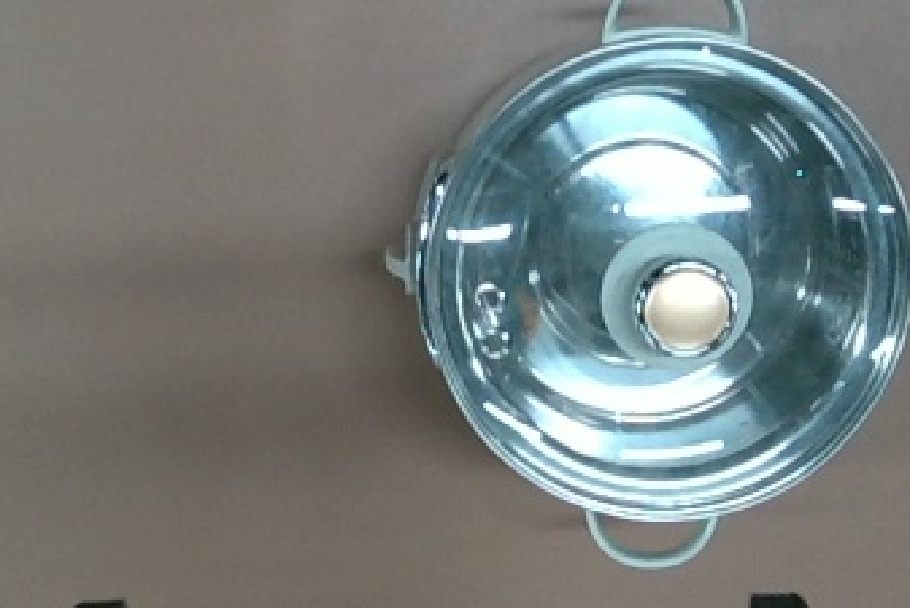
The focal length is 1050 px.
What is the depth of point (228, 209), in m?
0.64
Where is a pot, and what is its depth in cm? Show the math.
Position in the image: (652, 268)
Edges: (482, 439), (849, 112)
Apparent span = sqrt((849 - 482)^2 + (439 - 112)^2) = 492 px
Physical span: about 24.0 cm
Depth = focal length * physical span / apparent span = 1050 * 24.0 / 492 = 51.2 cm
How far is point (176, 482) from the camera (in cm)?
66.1
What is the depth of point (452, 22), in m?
0.62
